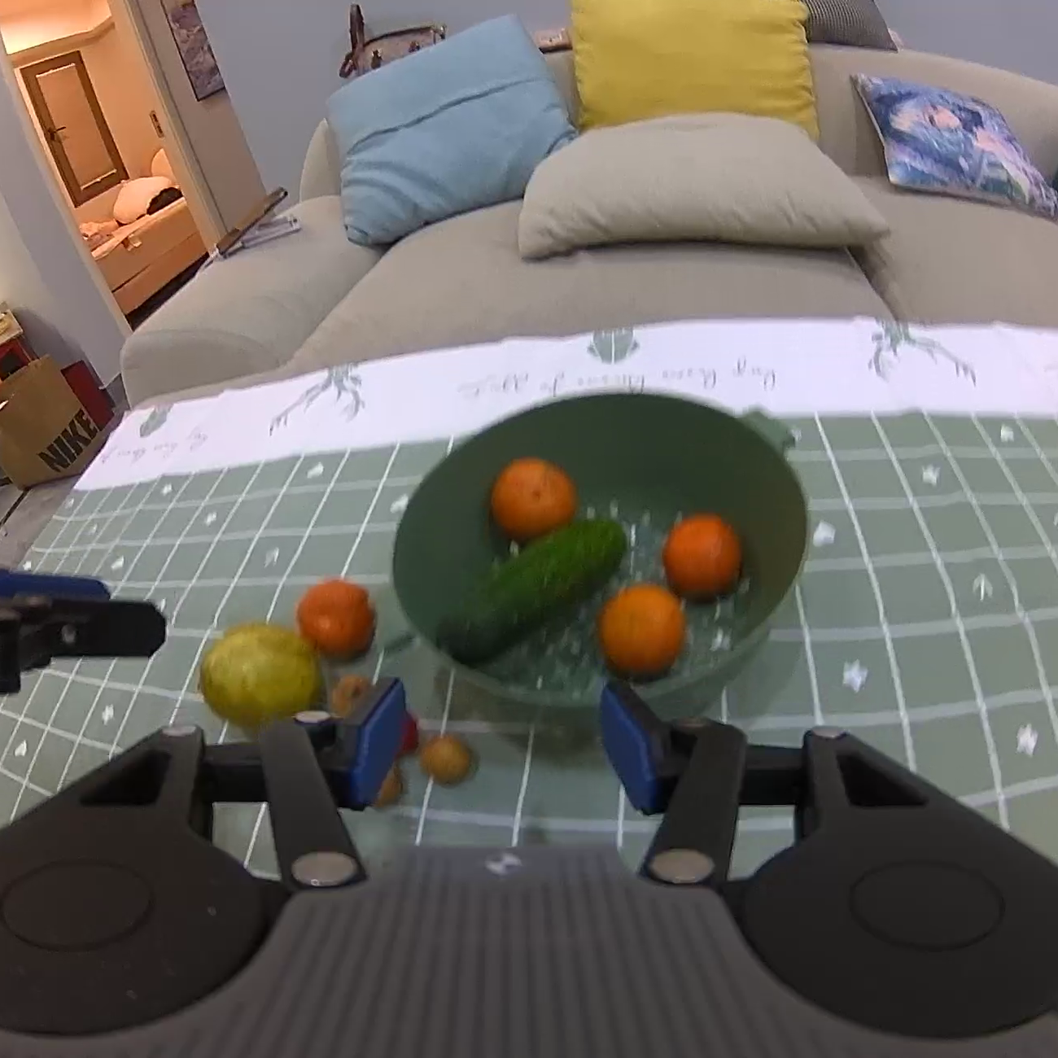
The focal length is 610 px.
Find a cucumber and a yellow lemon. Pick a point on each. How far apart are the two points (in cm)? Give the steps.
Cucumber: at (538, 590), depth: about 27.1 cm
Yellow lemon: at (260, 672), depth: about 29.2 cm
Gap in the image plane: about 14.7 cm
Depth gap = 29.2 - 27.1 = 2.1 cm
Straight-line distance = sqrt(gap in the image plane^2 + depth gap^2) = sqrt(14.7^2 + 2.1^2) = 14.8 cm
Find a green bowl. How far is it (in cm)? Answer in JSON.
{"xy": [634, 439], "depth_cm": 34.8}
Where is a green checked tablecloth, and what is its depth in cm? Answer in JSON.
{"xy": [959, 610], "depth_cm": 27.0}
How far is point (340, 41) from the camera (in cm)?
102.0
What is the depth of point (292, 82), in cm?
111.3
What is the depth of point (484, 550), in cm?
35.4
